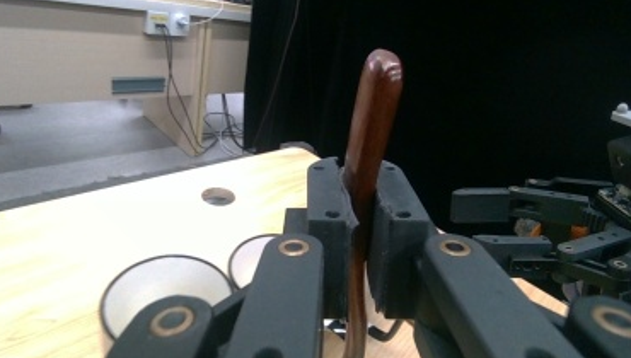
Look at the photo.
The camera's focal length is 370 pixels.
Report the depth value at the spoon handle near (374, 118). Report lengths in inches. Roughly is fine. 3in
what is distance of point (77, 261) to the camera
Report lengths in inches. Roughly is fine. 15in
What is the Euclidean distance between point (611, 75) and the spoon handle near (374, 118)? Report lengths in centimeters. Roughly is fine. 120cm
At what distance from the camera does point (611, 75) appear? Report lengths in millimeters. 963mm
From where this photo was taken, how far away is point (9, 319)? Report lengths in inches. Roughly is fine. 12in
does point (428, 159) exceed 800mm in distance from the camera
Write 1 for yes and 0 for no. 1
